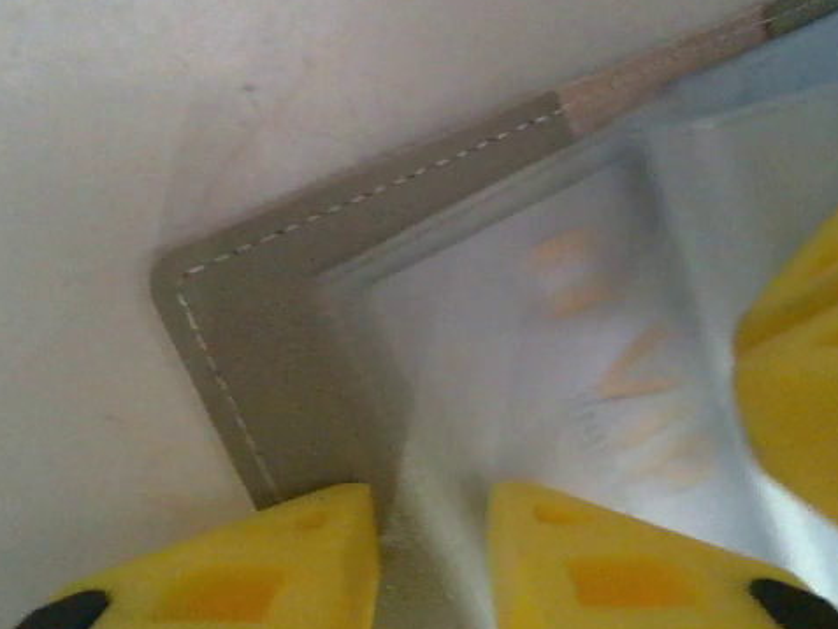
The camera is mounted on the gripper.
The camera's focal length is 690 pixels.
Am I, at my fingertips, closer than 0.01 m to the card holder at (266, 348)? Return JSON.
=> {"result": false}
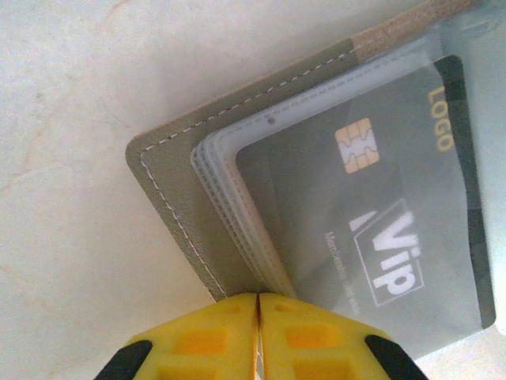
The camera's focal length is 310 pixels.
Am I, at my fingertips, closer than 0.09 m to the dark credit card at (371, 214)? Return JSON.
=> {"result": true}
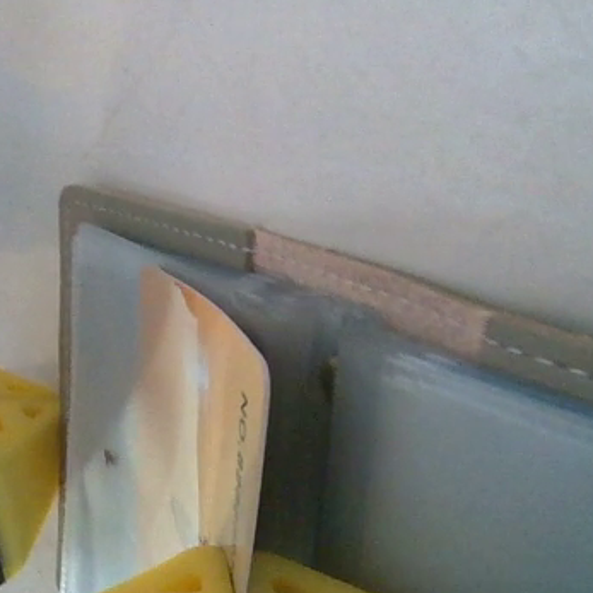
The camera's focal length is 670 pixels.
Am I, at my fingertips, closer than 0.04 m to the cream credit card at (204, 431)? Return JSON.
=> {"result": true}
